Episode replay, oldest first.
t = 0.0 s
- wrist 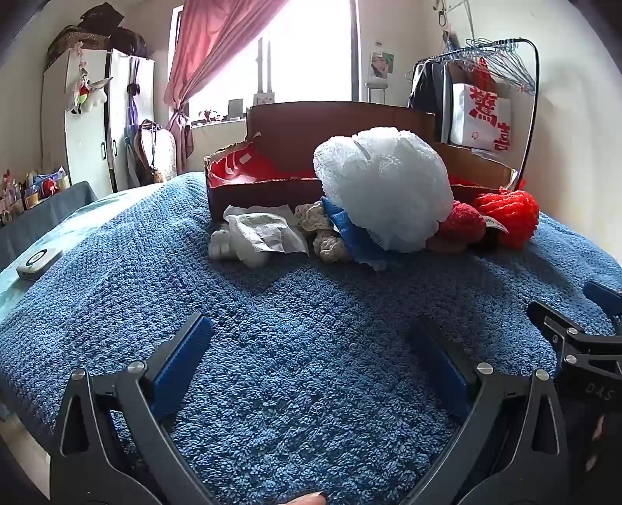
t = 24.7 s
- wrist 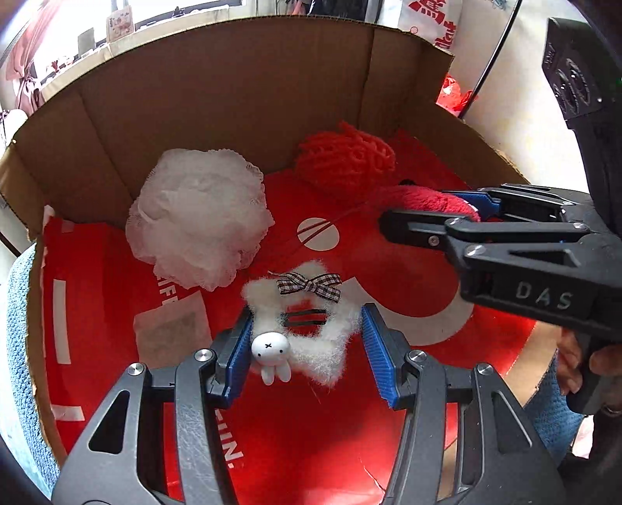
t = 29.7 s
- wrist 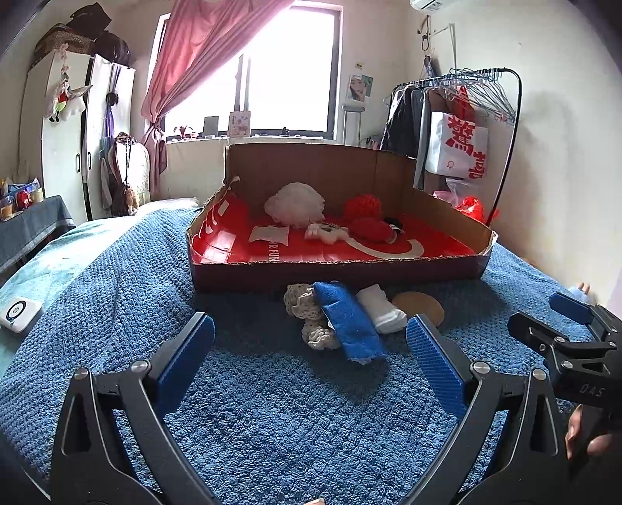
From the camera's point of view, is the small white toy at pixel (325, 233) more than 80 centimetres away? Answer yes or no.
no

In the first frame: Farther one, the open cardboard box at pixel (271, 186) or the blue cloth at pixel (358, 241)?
the open cardboard box

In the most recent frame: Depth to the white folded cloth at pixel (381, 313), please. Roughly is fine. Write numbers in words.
nineteen centimetres

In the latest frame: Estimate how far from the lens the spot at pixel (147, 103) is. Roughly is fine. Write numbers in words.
one hundred forty-four centimetres

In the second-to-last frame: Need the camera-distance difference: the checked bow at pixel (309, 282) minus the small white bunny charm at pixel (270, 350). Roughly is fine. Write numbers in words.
three centimetres

